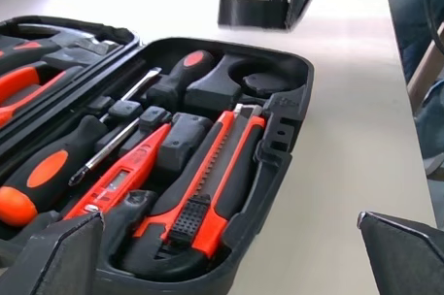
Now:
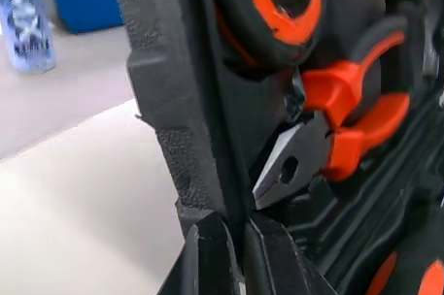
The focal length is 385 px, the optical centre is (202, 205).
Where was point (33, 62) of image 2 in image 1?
out of view
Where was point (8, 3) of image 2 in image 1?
out of view
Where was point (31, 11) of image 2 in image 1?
out of view
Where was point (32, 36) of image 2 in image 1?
out of view
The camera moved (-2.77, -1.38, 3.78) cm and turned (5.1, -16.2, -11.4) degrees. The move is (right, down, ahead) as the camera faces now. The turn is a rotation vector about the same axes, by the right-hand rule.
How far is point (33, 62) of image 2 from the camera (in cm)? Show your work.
Same point in image 1: out of view, so can't triangulate
Estimated depth ≈ 36.5 cm
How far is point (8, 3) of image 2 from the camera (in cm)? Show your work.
Same point in image 1: out of view, so can't triangulate
Estimated depth ≈ 35.9 cm
